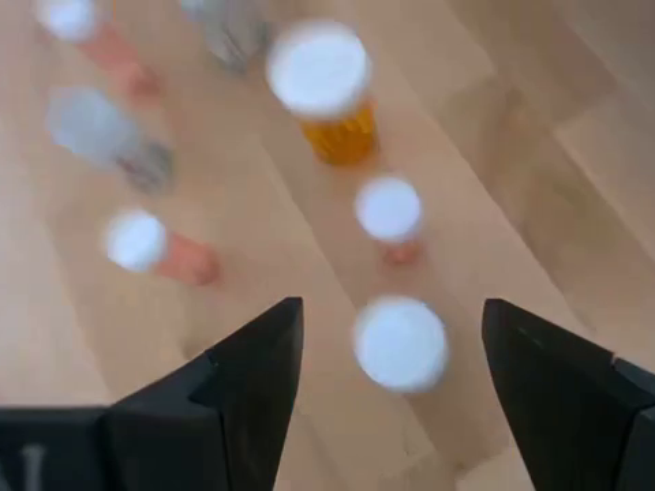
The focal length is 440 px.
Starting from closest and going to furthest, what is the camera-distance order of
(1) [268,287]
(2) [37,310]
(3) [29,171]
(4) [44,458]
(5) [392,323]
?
(4) [44,458]
(5) [392,323]
(1) [268,287]
(2) [37,310]
(3) [29,171]

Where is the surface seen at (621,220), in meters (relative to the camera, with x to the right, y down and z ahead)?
(0.149, -0.013, 0.215)

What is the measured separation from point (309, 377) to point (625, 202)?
18.5 cm

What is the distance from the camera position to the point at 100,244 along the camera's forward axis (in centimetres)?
27.3

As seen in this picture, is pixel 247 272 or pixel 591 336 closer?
pixel 591 336

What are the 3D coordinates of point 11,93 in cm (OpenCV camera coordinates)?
(-21.8, -10.5, 31.7)

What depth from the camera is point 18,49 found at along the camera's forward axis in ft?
1.071

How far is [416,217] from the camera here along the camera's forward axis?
0.175 m

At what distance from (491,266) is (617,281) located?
0.060 m

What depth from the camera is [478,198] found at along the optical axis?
0.233m

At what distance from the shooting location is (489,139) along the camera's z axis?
240mm

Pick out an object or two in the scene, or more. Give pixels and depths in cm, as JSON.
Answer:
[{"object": "white-capped bottle", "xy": [400, 344], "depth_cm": 16.0}]

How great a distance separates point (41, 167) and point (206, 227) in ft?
0.416

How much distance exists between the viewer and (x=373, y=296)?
9.13 inches

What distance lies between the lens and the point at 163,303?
255mm

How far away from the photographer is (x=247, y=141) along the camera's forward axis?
0.887 feet

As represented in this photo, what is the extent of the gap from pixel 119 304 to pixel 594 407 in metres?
0.252

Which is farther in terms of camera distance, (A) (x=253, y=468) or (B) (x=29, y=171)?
(B) (x=29, y=171)
